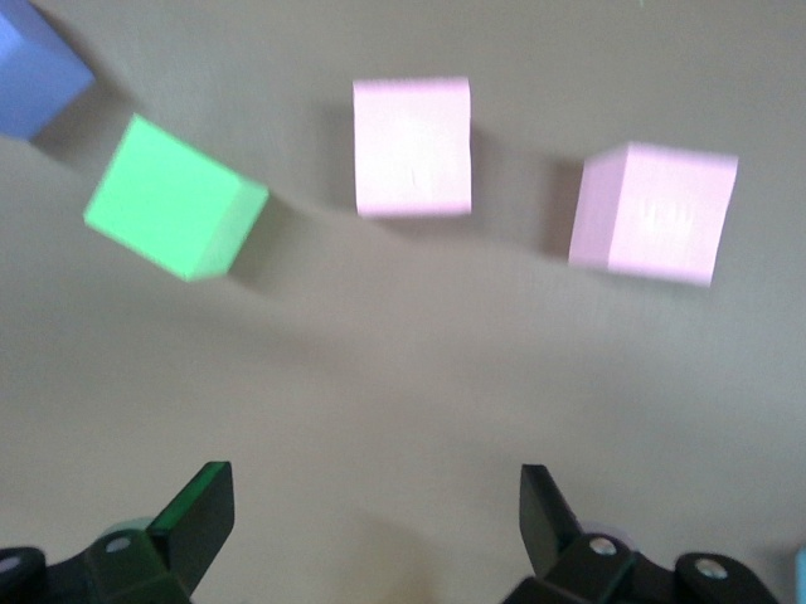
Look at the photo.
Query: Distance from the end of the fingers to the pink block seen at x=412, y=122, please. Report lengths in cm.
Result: 17.6 cm.
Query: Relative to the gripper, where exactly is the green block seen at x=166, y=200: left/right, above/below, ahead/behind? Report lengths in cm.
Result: 11.3 cm left, 10.9 cm up, 9.3 cm forward.
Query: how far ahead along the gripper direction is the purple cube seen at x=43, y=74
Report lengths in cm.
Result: 12.0 cm.
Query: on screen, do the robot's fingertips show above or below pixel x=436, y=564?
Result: Above.
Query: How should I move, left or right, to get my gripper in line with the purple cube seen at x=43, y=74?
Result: Left.
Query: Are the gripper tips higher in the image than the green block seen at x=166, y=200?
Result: No.
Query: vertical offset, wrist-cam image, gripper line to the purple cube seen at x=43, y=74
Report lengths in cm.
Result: 18.1 cm up.
